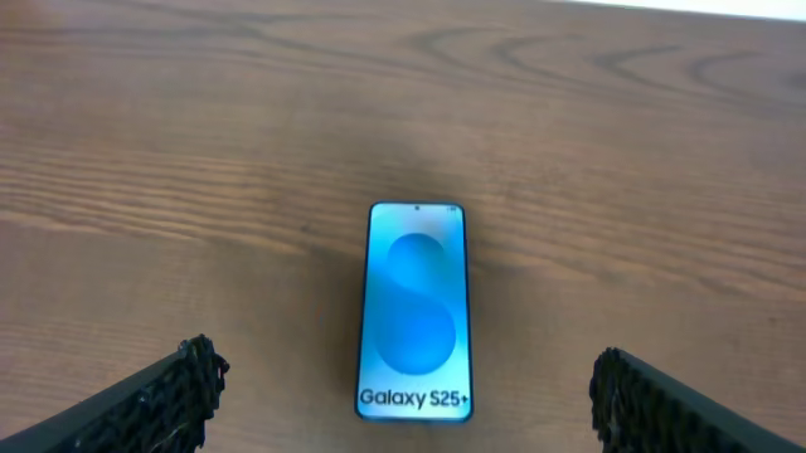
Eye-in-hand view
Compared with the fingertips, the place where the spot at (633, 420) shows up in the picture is lower.
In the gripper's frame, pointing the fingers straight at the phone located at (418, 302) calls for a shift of 0.009 m to the right and 0.101 m down.
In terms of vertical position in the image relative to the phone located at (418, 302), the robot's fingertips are further down.
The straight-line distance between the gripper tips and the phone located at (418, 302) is 0.191 m.
